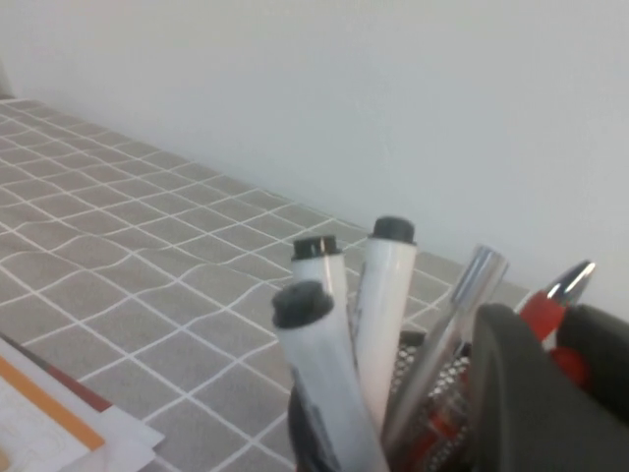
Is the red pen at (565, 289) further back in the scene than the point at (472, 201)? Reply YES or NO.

NO.

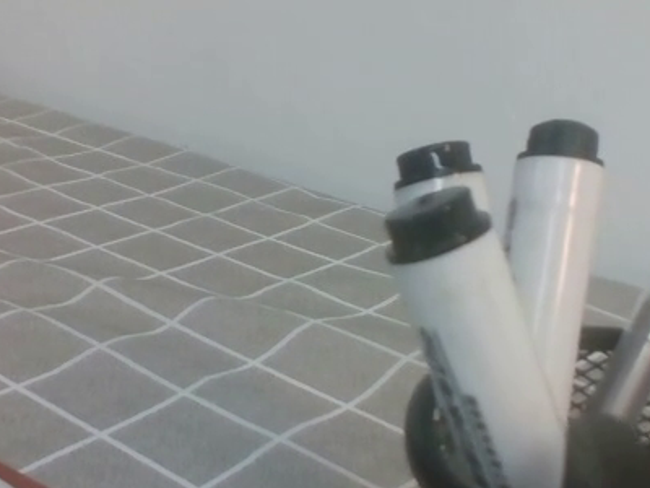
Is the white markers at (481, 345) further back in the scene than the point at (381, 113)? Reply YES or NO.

NO.

